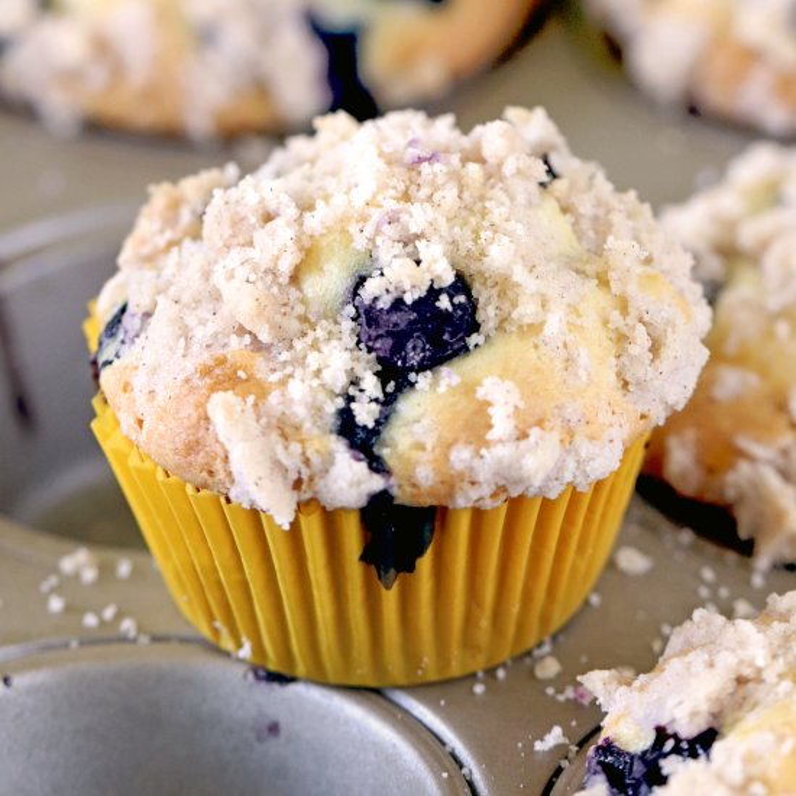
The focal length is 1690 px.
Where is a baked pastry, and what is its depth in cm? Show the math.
Position in the image: (408, 348)
Opposite edges: (104, 287), (682, 404)
Apparent size = √((682 - 104)² + (404 - 287)²) = 590 px
Actual size ≈ 7.1 cm
Depth = focal length × actual size / apparent size = 1690 × 7.1 / 590 = 20.3 cm
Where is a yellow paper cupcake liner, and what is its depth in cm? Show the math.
Position in the image: (343, 592)
Opposite edges: (152, 553), (591, 588)
Apparent size = √((591 - 152)² + (588 - 553)²) = 440 px
Actual size ≈ 5.7 cm
Depth = focal length × actual size / apparent size = 1690 × 5.7 / 440 = 21.9 cm
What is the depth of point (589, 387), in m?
0.201
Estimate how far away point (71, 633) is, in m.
0.233
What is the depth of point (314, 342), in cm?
20.1
